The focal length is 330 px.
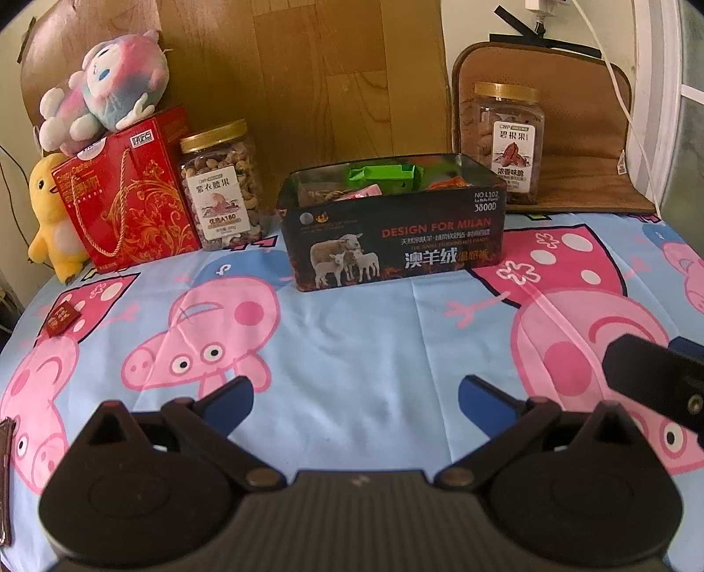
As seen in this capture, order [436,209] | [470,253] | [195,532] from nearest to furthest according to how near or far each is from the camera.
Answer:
[195,532]
[436,209]
[470,253]

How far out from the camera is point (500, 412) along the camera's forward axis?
4.15 inches

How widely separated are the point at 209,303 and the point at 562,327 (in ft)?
1.08

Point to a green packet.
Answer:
(381, 174)

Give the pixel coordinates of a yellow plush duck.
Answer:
(48, 221)

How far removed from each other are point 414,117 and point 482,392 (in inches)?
17.89

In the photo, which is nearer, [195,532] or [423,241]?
[195,532]

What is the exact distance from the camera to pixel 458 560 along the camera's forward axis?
0.04 m

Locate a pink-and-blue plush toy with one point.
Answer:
[104, 87]

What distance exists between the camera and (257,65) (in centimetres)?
36.6

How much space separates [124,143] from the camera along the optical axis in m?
0.29

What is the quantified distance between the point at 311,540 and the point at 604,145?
27.31 inches

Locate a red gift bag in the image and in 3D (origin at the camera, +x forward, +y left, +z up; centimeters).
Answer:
(125, 192), at (33.3, 31.1, 14.6)

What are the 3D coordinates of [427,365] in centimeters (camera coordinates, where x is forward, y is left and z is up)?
(22.7, -4.7, -4.5)

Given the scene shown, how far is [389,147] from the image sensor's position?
0.47m

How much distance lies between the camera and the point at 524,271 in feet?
0.95

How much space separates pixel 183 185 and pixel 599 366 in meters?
0.47

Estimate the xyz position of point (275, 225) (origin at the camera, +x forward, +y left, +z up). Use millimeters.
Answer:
(432, 117, 107)

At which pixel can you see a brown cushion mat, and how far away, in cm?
(571, 132), 42.0 cm

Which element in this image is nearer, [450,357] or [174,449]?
[174,449]

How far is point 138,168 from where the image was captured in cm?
31.7

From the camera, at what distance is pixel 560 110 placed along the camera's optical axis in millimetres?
396

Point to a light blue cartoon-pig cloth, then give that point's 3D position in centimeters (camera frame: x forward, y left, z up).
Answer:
(353,352), at (24.4, 0.6, -3.7)
